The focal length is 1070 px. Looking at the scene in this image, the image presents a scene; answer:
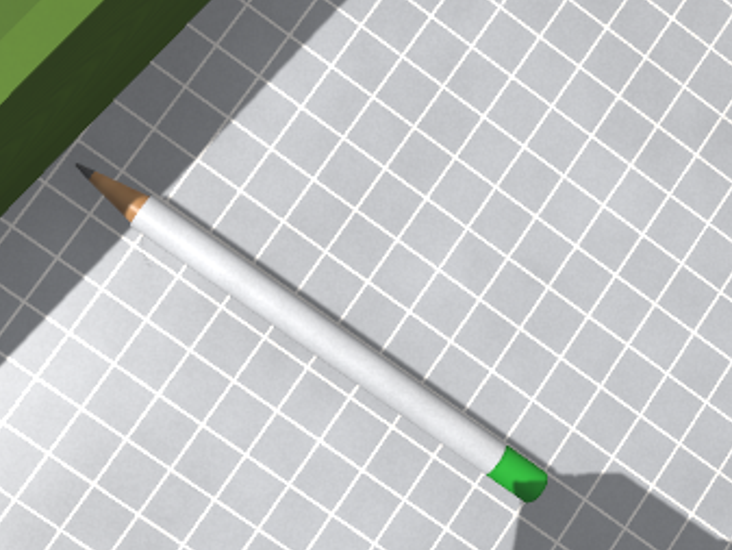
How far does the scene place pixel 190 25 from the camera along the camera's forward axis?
25.2 centimetres

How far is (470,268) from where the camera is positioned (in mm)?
259

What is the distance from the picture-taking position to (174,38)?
0.251m

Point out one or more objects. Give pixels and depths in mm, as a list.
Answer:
- pen (322, 338): 246 mm

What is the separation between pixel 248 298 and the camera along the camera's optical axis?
245mm

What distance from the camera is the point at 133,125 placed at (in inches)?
9.84

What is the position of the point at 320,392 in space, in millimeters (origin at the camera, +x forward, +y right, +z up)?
(254, -11, -28)

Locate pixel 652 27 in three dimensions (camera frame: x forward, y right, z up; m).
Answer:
(0.266, 0.072, 0.062)

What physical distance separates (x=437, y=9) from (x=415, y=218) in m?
0.051

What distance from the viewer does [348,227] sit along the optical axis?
256 mm

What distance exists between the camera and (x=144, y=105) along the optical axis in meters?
0.250

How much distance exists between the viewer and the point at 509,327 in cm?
26.0
